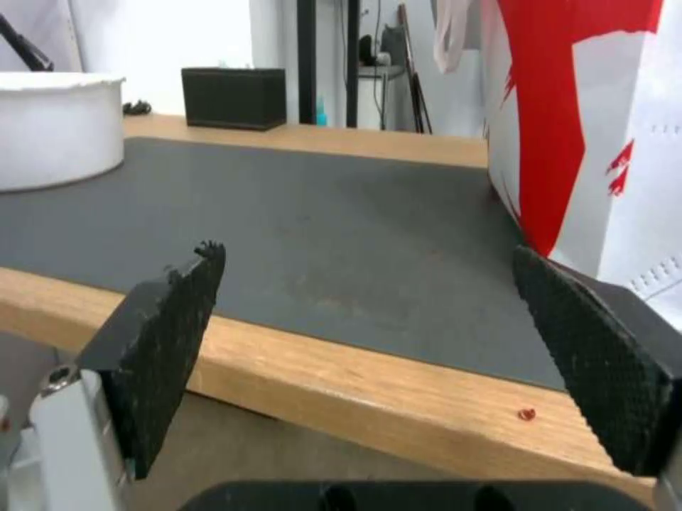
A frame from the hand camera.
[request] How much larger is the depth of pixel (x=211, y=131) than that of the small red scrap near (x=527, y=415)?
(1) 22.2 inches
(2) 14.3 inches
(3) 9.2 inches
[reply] (1)
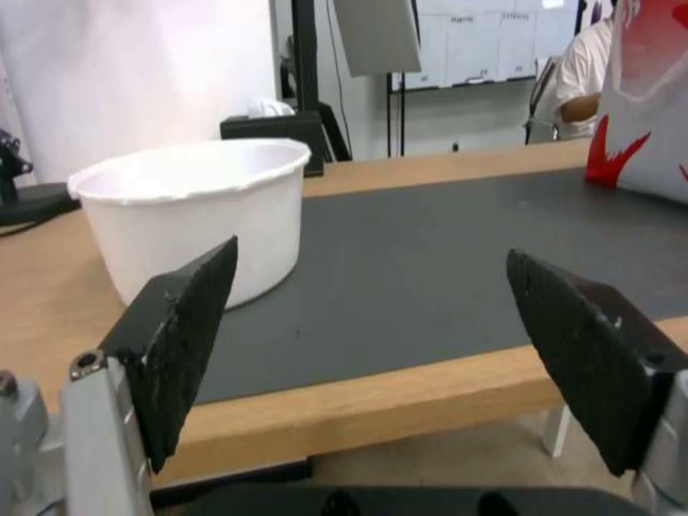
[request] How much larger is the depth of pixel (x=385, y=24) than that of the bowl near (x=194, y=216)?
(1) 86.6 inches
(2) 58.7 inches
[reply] (2)
